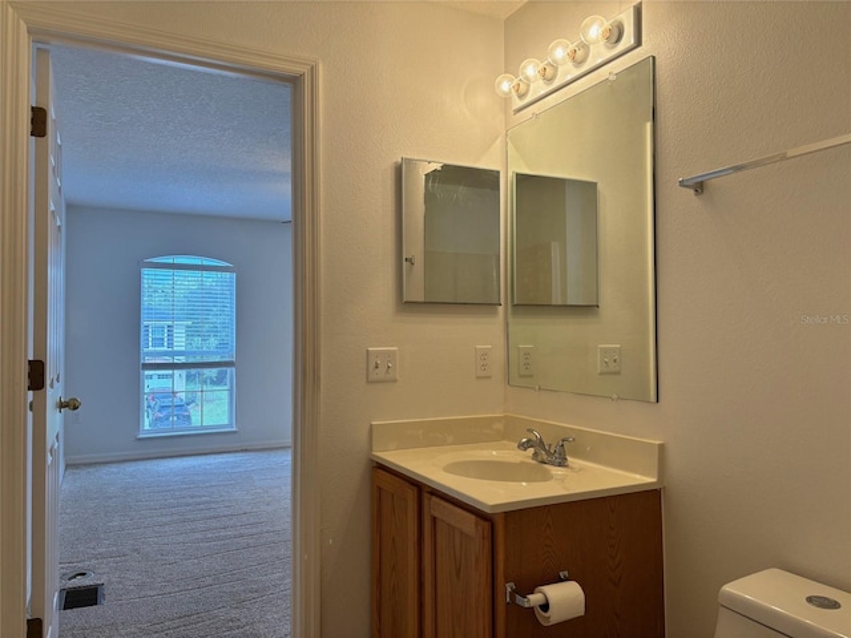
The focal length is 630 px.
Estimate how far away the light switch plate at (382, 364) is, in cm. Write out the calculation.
Endpoints: (382, 347), (382, 382)
Actual size: about 11.7 cm
Apparent size = 382 - 347 = 35 px
Depth = focal length * actual size / apparent size = 630 * 11.7 / 35 = 210.6 cm
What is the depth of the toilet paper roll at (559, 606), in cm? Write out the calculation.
Endpoints: (533, 610), (584, 594)
Actual size: about 12.0 cm
Apparent size = sqrt((584 - 533)^2 + (610 - 594)^2) = 53 px
Depth = focal length * actual size / apparent size = 630 * 12.0 / 53 = 142.6 cm
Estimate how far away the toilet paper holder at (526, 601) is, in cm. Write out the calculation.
Endpoints: (505, 592), (569, 579)
Actual size: about 14.8 cm
Apparent size = sqrt((569 - 505)^2 + (592 - 579)^2) = 65 px
Depth = focal length * actual size / apparent size = 630 * 14.8 / 65 = 143.4 cm
